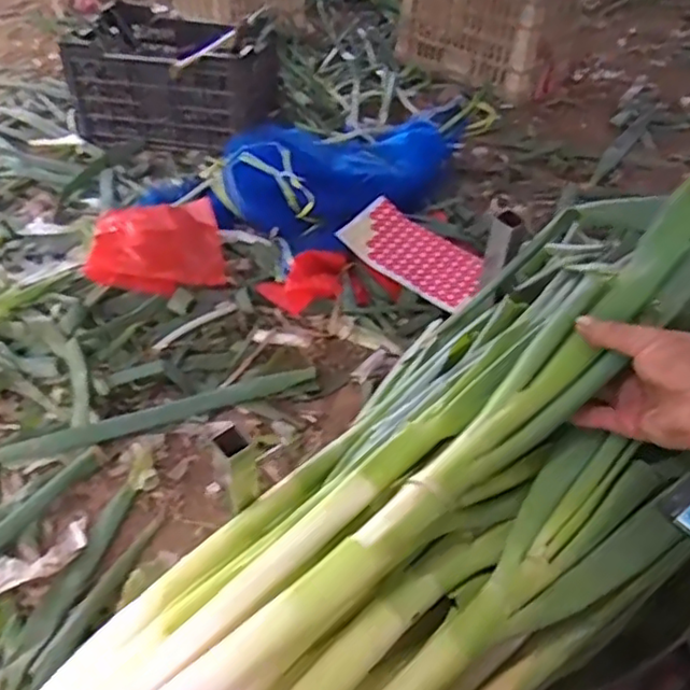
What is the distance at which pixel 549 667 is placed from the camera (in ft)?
1.489

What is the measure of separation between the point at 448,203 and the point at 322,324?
0.469 metres

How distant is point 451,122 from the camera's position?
6.422 ft

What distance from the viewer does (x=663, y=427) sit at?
43.1cm

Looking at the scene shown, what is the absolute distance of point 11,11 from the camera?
245.0cm

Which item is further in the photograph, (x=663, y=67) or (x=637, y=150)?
(x=663, y=67)

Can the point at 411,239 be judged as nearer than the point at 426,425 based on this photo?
No

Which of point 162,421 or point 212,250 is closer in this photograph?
point 162,421

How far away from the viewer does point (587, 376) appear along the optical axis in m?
0.477

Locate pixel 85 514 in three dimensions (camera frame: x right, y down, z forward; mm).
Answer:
(-367, 239, 965)

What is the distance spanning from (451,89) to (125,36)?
97.3cm

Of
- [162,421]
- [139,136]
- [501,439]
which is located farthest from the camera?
[139,136]

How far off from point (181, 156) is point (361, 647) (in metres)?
1.476

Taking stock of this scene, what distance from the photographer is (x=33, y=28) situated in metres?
2.307

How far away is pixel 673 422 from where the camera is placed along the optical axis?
0.423m

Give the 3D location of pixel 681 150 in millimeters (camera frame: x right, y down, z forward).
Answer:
(963, -557, 1910)

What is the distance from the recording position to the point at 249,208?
54.88 inches

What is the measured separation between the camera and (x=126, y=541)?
0.929 meters

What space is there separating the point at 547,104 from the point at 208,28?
3.311 feet

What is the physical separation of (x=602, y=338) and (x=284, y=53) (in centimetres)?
178.7

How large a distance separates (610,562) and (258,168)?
1123 mm

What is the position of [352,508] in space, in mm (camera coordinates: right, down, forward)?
(6, 118, 486)

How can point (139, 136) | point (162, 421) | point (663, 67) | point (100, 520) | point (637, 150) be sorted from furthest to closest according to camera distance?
point (663, 67) → point (637, 150) → point (139, 136) → point (162, 421) → point (100, 520)
